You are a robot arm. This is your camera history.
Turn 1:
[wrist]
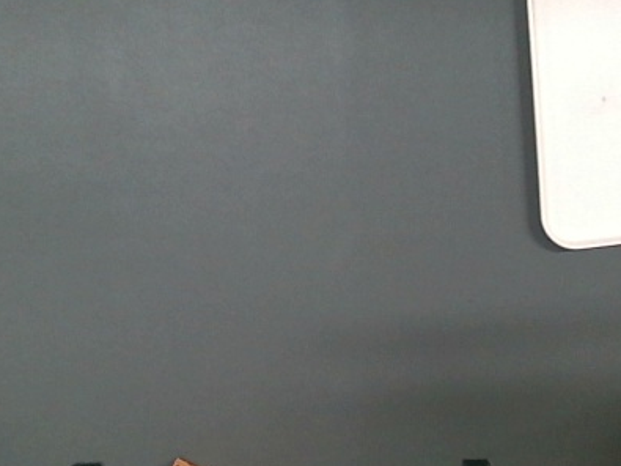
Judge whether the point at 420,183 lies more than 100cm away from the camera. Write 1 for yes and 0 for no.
0
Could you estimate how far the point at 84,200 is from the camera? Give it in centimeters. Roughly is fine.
59
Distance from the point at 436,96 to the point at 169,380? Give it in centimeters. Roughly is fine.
38
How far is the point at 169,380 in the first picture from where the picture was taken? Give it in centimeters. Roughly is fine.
61
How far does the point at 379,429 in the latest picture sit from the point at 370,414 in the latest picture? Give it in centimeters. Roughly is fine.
2
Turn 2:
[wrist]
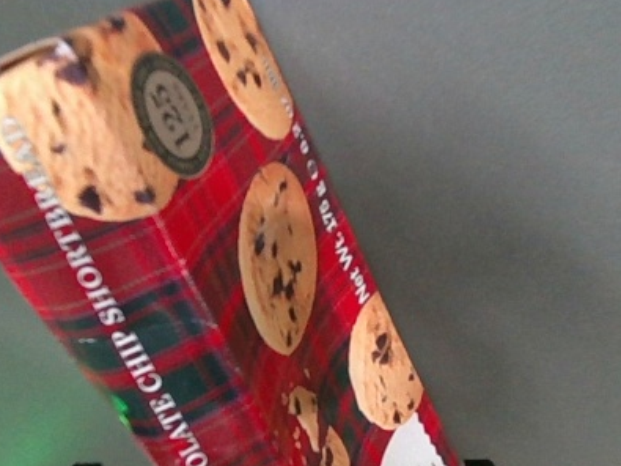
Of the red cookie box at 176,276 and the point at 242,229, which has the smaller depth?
red cookie box at 176,276
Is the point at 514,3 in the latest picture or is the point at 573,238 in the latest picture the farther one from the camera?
point at 573,238 in the latest picture
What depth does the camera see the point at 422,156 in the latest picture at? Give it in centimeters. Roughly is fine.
18
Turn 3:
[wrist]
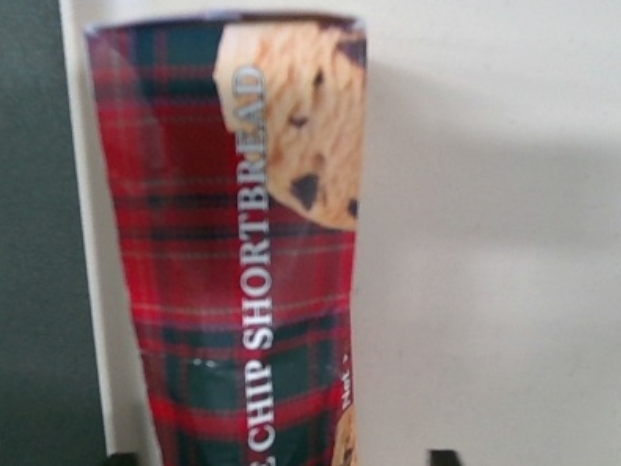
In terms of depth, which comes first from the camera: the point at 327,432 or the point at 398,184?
point at 327,432
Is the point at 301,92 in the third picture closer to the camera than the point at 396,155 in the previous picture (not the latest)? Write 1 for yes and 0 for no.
1
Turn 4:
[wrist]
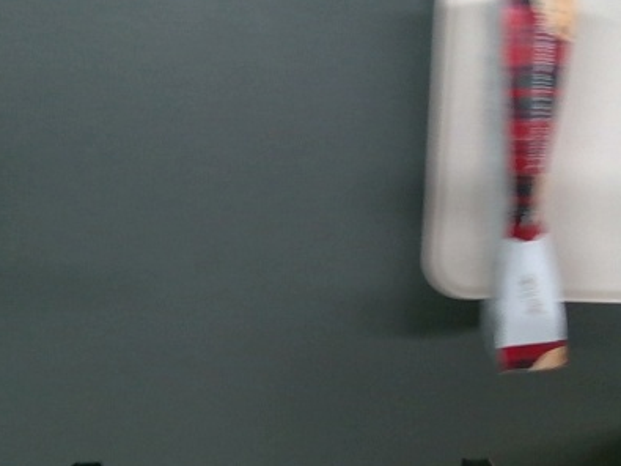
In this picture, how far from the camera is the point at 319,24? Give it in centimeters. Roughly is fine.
44
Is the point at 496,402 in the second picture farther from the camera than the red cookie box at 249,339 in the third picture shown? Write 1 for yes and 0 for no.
1
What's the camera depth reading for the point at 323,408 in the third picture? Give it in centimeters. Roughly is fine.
10
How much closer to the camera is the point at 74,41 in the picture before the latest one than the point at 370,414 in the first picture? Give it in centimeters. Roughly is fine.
44
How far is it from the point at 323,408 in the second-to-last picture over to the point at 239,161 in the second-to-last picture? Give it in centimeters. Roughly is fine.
4
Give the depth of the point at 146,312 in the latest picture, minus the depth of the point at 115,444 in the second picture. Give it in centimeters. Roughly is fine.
25
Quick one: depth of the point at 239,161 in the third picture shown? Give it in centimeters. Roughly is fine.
9
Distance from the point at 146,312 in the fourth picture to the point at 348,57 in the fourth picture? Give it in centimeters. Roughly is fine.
26
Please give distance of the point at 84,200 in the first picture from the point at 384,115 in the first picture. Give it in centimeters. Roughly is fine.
30
